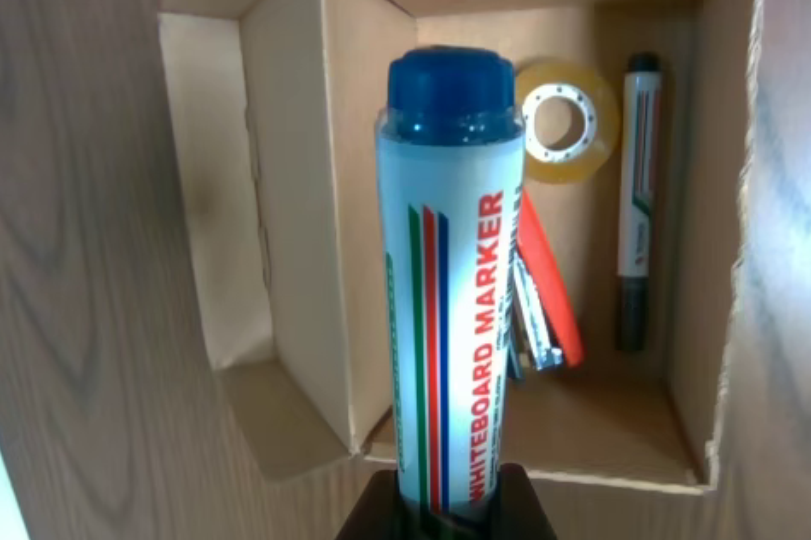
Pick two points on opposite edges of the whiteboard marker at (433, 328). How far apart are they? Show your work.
True span ≈ 1.5 cm
Edges: (388, 328), (509, 328)
Span in the image = 509 - 388 = 121 px
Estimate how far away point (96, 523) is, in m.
0.434
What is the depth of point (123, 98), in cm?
32.7
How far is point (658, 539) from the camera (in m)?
0.317
